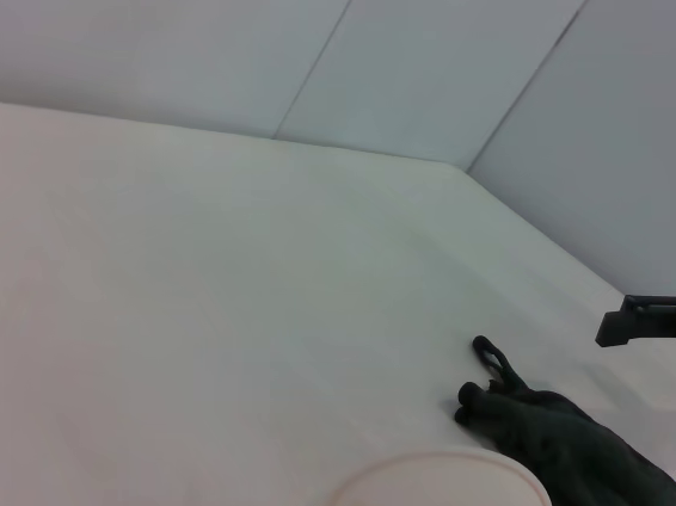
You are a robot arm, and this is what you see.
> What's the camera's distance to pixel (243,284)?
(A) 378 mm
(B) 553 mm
A
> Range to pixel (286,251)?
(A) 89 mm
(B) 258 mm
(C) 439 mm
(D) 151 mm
C
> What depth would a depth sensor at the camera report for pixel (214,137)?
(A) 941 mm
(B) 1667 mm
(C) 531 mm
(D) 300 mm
C
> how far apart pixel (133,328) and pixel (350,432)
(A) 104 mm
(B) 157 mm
A
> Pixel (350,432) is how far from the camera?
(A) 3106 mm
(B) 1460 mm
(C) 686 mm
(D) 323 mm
D
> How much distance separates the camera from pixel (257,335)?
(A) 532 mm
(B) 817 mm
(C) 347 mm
C
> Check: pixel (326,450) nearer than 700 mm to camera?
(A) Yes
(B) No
A
